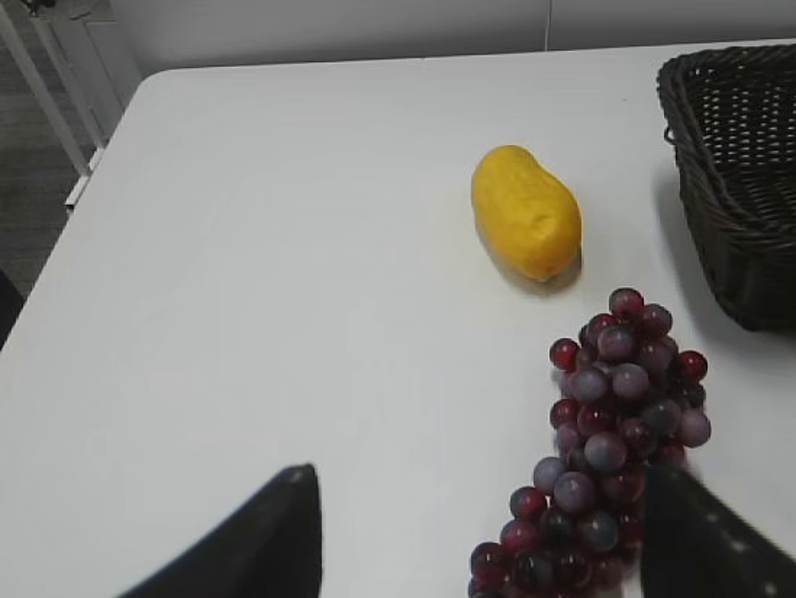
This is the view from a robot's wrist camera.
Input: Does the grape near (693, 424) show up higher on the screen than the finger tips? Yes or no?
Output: Yes.
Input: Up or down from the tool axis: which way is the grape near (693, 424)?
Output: The gripper should go down.
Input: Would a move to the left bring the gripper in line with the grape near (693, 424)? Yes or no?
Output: No
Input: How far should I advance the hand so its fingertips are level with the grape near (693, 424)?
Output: It's 19.8 cm.
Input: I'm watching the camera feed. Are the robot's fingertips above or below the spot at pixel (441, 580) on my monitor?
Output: In the photo, the robot's fingertips are above the spot at pixel (441, 580).
